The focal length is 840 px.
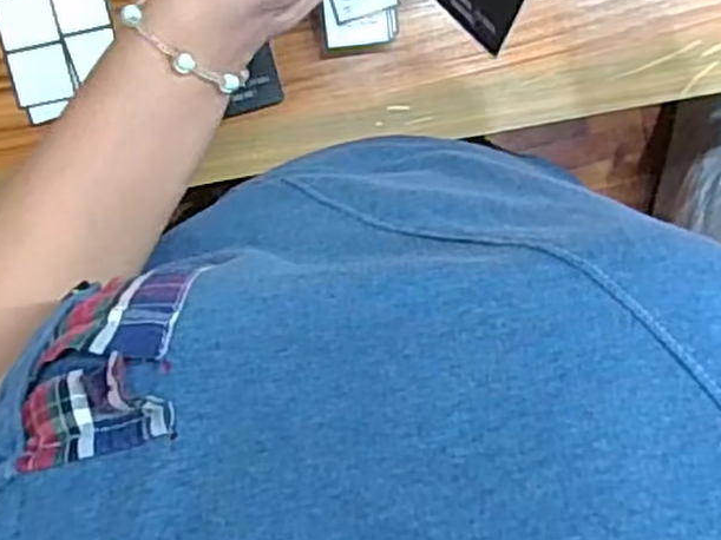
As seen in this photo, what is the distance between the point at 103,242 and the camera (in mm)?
321

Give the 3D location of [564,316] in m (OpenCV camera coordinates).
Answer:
(0.055, 0.012, 0.228)

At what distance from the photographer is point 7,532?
0.625 ft

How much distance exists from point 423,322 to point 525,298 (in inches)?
1.15

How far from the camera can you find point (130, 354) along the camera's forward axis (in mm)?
215

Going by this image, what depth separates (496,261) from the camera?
0.246 meters

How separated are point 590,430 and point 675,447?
1.9cm

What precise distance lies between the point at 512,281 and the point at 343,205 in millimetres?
131

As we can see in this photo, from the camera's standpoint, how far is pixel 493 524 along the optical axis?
193 mm

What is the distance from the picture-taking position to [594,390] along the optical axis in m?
0.213

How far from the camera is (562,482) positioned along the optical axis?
7.85 inches

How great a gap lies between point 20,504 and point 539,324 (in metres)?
0.136

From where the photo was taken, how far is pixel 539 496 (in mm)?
198

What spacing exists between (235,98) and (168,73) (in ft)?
0.595

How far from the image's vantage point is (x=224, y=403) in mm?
209

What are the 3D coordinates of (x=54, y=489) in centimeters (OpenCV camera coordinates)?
(-7.0, 5.0, 19.4)

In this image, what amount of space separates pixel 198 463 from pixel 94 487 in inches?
0.93

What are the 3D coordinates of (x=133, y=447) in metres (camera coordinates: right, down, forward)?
(-0.053, 0.041, 0.198)
